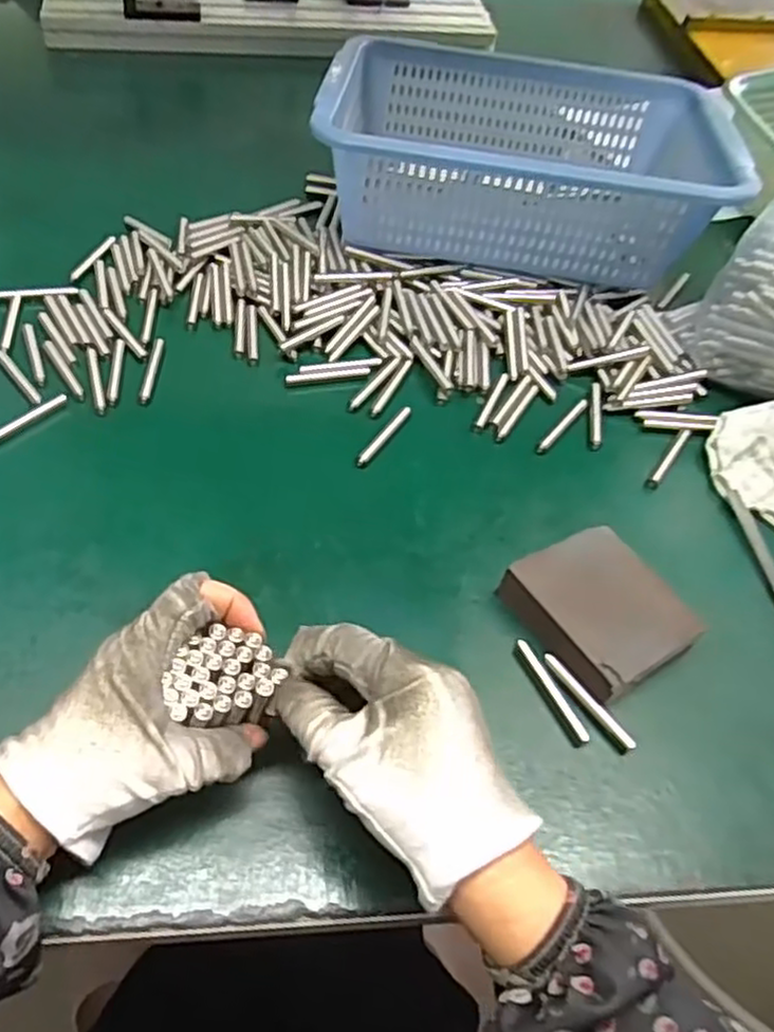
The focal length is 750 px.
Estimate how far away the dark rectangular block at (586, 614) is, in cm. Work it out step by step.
Edges: (537, 550), (658, 671)
Real size: about 9.0 cm
Apparent size = sqrt((658 - 537)^2 + (671 - 550)^2) = 171 px
Distance from the camera = focal length * real size / apparent size = 750 * 9.0 / 171 = 39.5 cm
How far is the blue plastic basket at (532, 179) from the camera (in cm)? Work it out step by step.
Edges: (309, 125), (759, 191)
Real size: about 36.8 cm
Apparent size = sqrt((759 - 309)^2 + (191 - 125)^2) = 455 px
Distance from the camera = focal length * real size / apparent size = 750 * 36.8 / 455 = 60.7 cm
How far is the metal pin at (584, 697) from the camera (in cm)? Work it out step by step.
Edges: (544, 653), (631, 751)
Real size: about 6.5 cm
Apparent size = sqrt((631 - 544)^2 + (751 - 653)^2) = 131 px
Distance from the camera = focal length * real size / apparent size = 750 * 6.5 / 131 = 37.2 cm
